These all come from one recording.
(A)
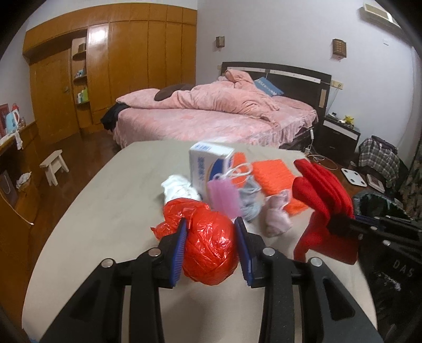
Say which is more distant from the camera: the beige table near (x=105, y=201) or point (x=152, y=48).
point (x=152, y=48)
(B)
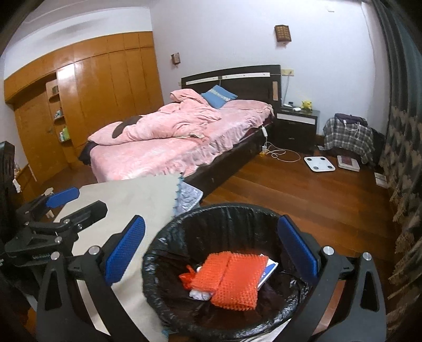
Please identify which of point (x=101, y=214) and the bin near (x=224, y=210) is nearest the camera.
point (x=101, y=214)
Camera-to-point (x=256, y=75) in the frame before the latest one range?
209.0 cm
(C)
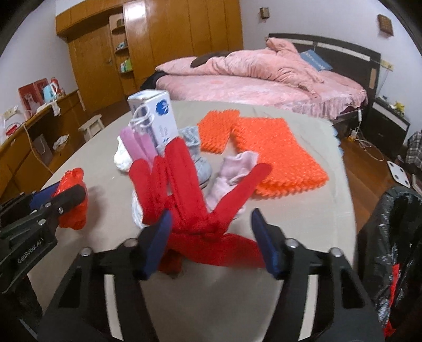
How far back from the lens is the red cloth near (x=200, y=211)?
12.3 cm
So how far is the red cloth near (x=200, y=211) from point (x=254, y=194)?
7.8 cm
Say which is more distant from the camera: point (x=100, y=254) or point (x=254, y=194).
point (x=254, y=194)
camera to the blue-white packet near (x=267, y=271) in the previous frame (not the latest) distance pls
30.9 cm
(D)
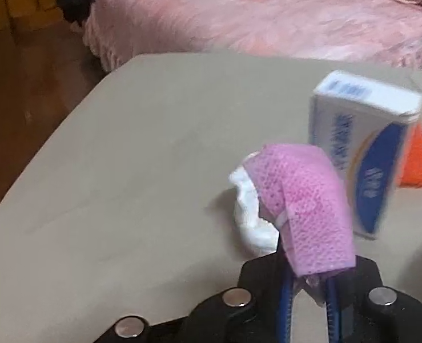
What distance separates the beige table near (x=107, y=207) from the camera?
27.6 cm
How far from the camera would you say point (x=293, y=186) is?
9.1 cm
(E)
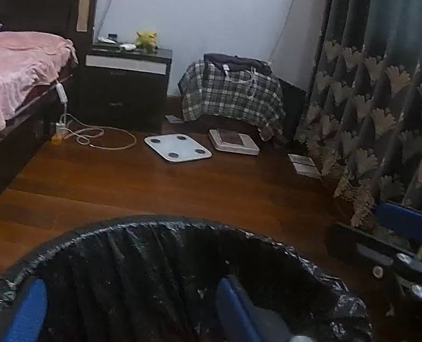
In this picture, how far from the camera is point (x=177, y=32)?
197.8 cm
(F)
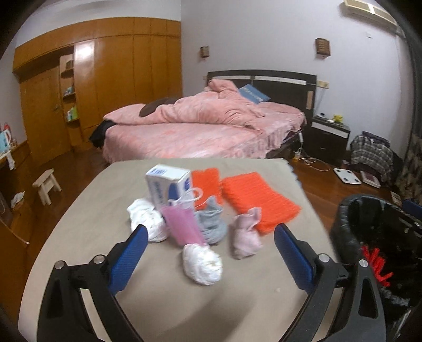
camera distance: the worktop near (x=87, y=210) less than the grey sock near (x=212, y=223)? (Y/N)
N
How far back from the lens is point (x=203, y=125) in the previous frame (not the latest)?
202.6 cm
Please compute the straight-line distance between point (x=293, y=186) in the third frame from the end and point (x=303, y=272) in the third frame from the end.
2.3 cm
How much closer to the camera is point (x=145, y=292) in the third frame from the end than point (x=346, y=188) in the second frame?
82.5 cm
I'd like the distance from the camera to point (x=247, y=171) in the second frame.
150.5 cm
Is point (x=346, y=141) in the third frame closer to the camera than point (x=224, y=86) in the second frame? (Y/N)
Y
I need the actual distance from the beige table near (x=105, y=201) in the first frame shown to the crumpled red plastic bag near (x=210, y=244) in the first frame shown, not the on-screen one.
27.5 cm
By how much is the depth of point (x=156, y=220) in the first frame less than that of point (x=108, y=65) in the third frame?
197.6 cm
